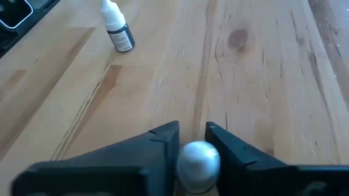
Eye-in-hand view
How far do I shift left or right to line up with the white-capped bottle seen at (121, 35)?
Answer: Left: 6.1 centimeters.
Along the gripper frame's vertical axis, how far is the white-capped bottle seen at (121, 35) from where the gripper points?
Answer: Up: 5.3 centimeters.
